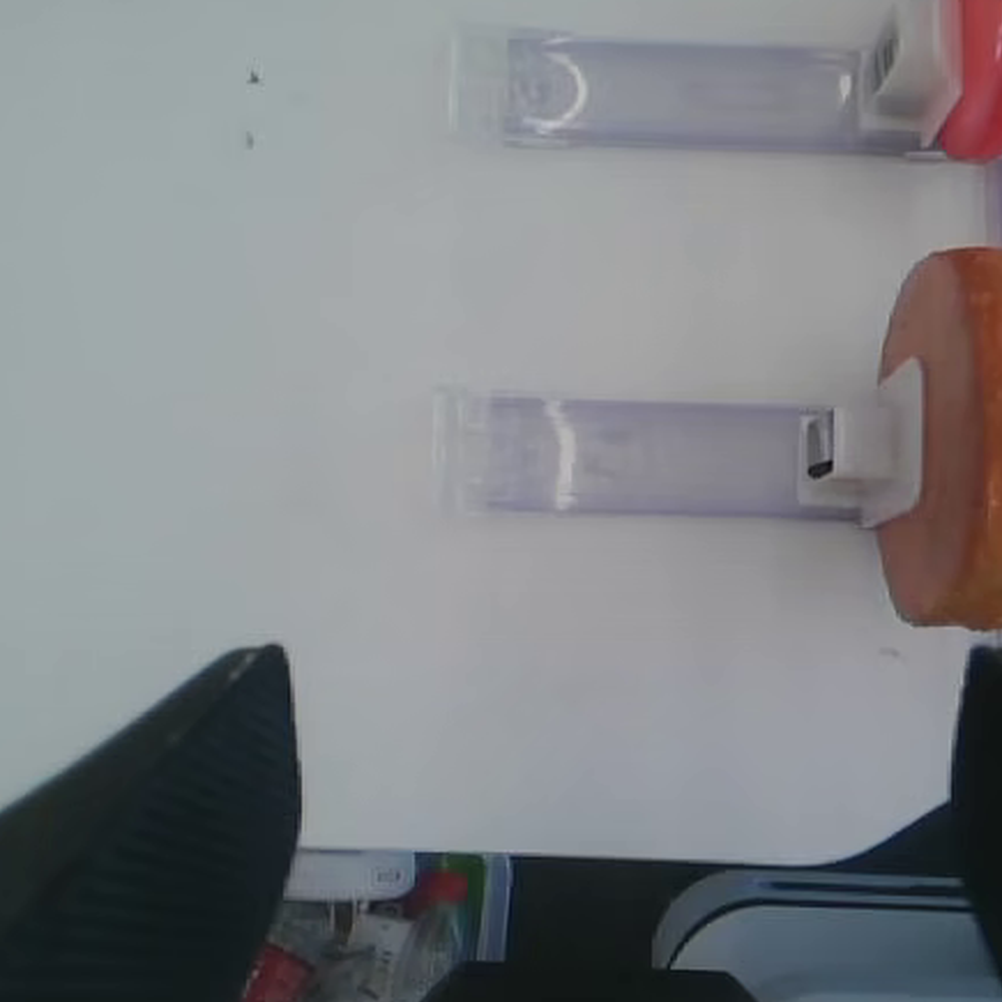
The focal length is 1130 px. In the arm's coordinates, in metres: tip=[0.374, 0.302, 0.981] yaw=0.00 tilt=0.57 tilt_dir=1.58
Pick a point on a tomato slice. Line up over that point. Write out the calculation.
Tomato slice: at (1000, 79)
Going straight down, the gripper lands at: (620, 668)
Gap right in the picture ≈ 0.098 m
Gap up in the picture ≈ 0.148 m
Picture right, in the arm's axes = (cos(yaw), sin(yaw)) = (cos(0.00), sin(0.00)) = (1.000, 0.000)
Picture up, in the arm's axes = (-sin(yaw), cos(yaw)) = (0.000, 1.000)
Move = gap right × picture right + gap up × picture up = 0.098 × (1.000, 0.000) + 0.148 × (0.000, 1.000) = (0.098, 0.148) m
Target = tip + move = (0.374, 0.302) + (0.098, 0.148) = (0.472, 0.450) m
Length of the move = √(0.098² + 0.148²) = 0.178 m
Lined up already (within 0.02 m)? 0.178 ≥ 0.02, so no
